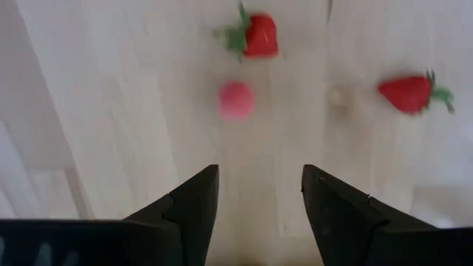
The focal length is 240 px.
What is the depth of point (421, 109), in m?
0.185
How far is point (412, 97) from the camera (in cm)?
18.3
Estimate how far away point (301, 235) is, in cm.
25.3
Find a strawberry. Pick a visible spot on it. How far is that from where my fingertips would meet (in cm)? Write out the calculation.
Where the fingertips would meet: at (260, 177), depth ≈ 11.0 cm
Strawberry: at (409, 91), depth ≈ 18.4 cm
Ahead = object depth − fingertip depth = 18.4 − 11.0 = 7.4 cm
Right of the fingertips ≈ 12.3 cm
Down from the fingertips ≈ -5.3 cm
Straight-line distance = √(ahead² + right² + down²) = √(7.4² + 12.3² + (-5.3)²) = 15.3 cm
